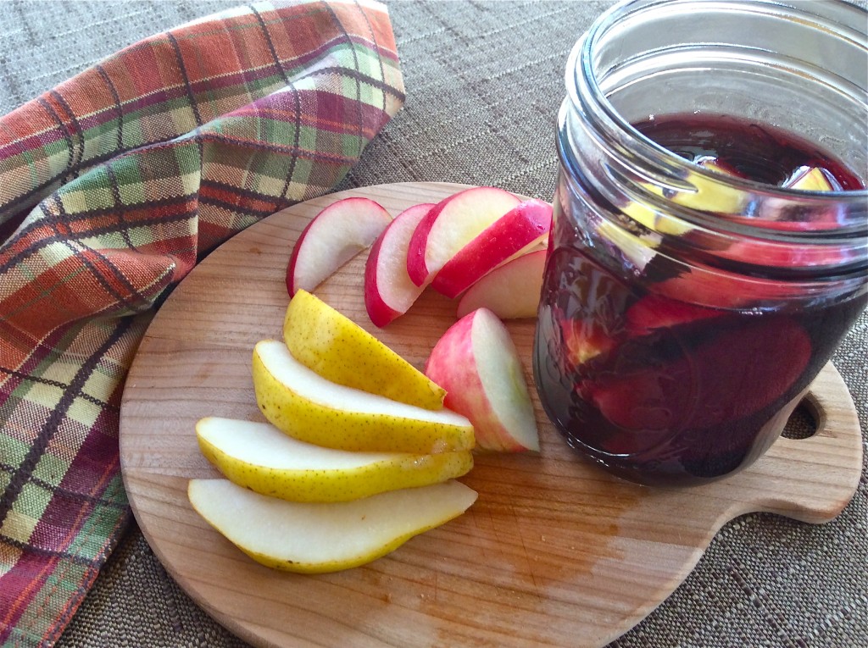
Set the gripper width for the red-skinned apple slice at column 486, row 383: how wide is it? Answer: around 2.7 centimeters
Tell me how wide the fruit slice submerged in liquid at column 703, row 377 is. Answer: around 2.7 centimeters
What depth does the camera see the dark red wine at column 747, row 149 at? Answer: around 31.1 centimeters
The red-skinned apple slice at column 486, row 383 or the fruit slice submerged in liquid at column 703, row 377, which one's closer? Answer: the fruit slice submerged in liquid
